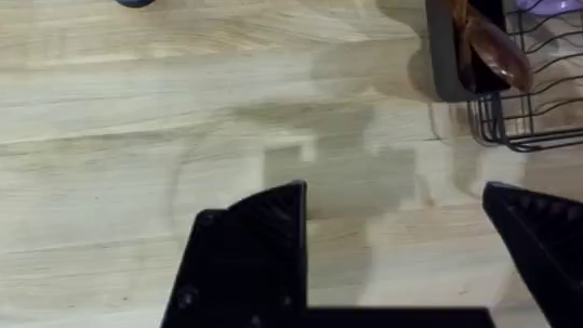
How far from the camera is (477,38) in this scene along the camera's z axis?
305 mm

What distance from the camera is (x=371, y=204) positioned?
52.5 centimetres

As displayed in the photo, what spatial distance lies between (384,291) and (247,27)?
0.397 metres

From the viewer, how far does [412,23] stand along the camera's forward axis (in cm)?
52.7

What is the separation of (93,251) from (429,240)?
0.445 metres

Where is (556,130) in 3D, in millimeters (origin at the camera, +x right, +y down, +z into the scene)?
(363, -46, 525)

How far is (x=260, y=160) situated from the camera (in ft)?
1.716

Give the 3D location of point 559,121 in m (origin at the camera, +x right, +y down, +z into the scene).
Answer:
(0.368, -0.058, 0.526)

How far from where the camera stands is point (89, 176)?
520mm

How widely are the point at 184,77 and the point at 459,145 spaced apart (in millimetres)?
378

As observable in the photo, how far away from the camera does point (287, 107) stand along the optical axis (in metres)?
0.524

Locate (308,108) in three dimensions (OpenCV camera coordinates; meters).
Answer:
(0.023, -0.073, 0.524)

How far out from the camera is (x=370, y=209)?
1.721ft

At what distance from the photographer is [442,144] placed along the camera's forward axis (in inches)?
20.69

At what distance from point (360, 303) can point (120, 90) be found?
424 mm

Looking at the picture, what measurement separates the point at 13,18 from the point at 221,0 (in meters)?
0.266

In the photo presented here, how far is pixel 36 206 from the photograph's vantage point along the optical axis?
520 millimetres

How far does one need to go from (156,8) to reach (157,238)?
301 mm
